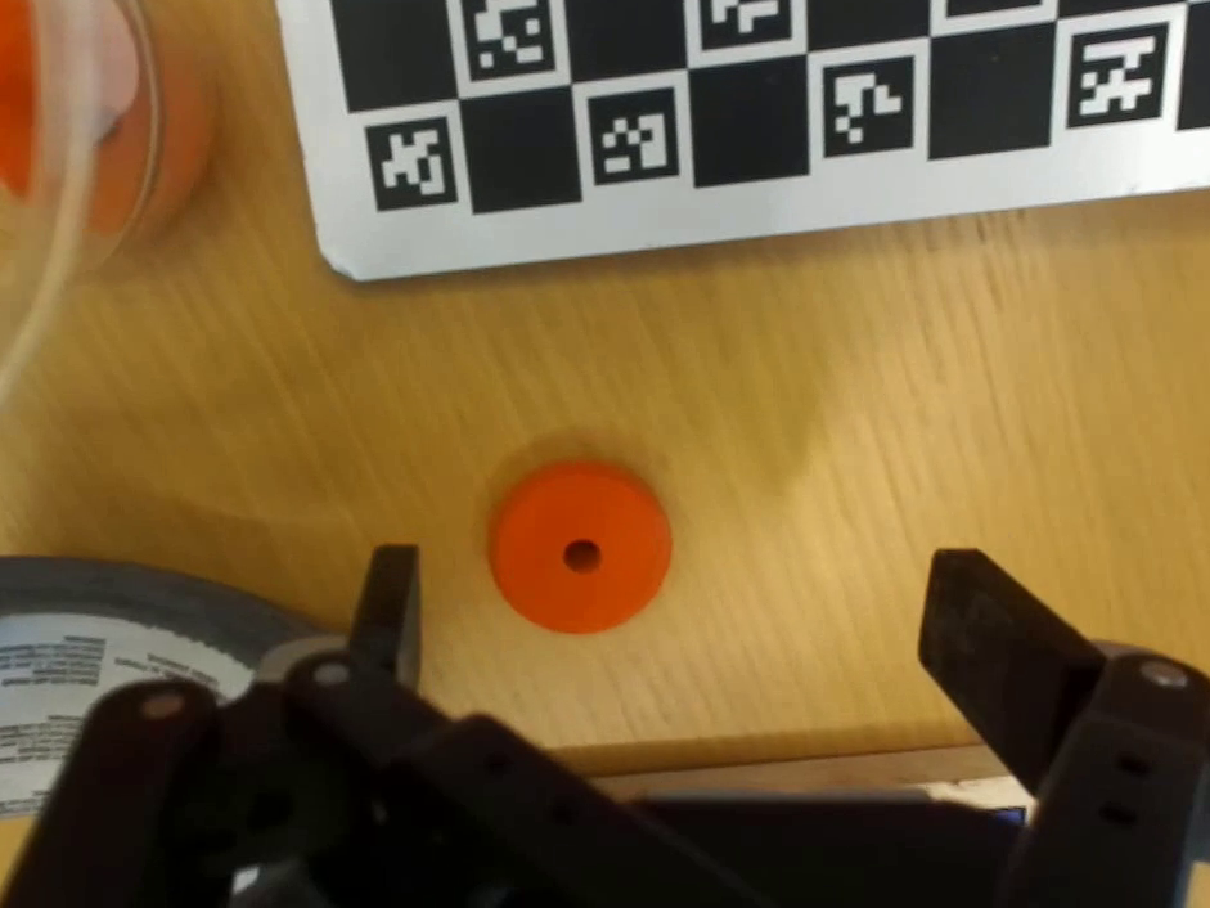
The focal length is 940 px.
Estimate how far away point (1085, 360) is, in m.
0.189
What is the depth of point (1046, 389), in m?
0.191
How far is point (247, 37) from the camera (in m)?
0.172
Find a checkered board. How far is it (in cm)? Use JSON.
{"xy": [548, 118], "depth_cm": 16.8}
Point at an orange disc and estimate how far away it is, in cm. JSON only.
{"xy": [581, 530], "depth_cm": 19.2}
